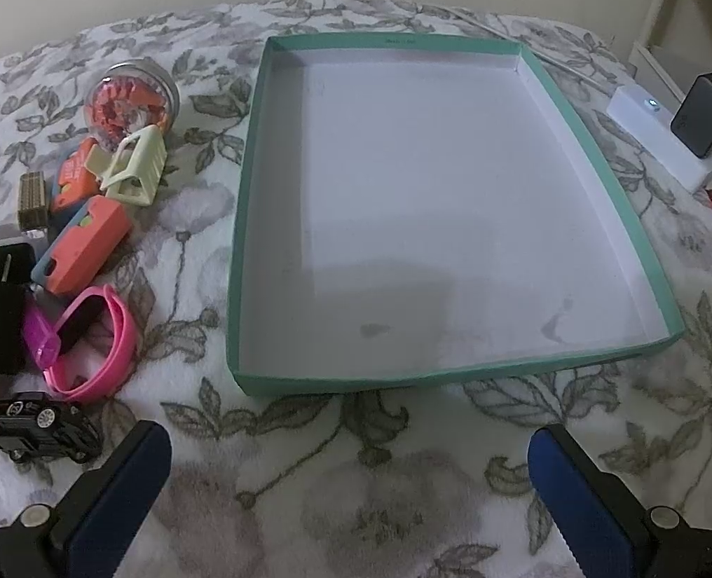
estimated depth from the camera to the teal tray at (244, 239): 22.7 cm
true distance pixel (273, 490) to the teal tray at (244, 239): 13.0 cm
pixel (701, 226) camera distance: 26.7 cm
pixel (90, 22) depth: 44.1 cm
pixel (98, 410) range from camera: 18.6 cm
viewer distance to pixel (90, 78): 34.2 cm
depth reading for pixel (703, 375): 20.2 cm
